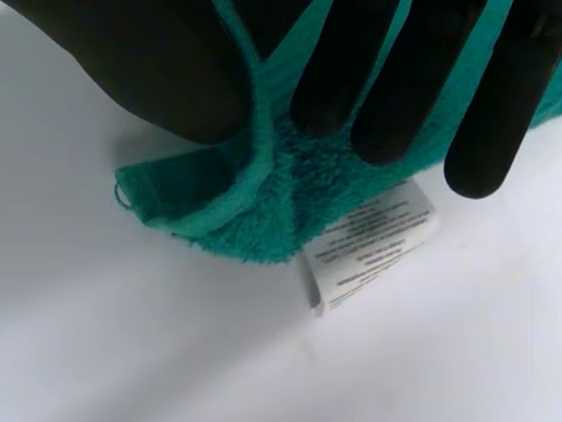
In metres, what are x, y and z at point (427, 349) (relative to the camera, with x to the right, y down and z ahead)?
(0.053, 0.050, 0.187)

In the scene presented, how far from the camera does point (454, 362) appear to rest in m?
0.192

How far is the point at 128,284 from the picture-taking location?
15.0 centimetres

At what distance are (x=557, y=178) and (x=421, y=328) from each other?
0.321 feet

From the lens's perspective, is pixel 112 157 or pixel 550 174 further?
pixel 550 174

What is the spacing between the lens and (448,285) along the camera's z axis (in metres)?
0.193

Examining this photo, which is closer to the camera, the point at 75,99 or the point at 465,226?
the point at 75,99

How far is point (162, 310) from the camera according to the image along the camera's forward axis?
15.3 cm

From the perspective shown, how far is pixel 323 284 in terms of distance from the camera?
0.172 meters

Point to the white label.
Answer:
(371, 242)

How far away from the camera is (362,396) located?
0.176 metres

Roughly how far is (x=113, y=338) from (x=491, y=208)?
5.82 inches

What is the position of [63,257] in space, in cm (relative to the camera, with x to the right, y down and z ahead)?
(-5.8, 1.2, 14.5)

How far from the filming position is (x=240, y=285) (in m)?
0.162

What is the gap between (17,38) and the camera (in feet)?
0.471

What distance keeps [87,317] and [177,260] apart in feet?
0.092
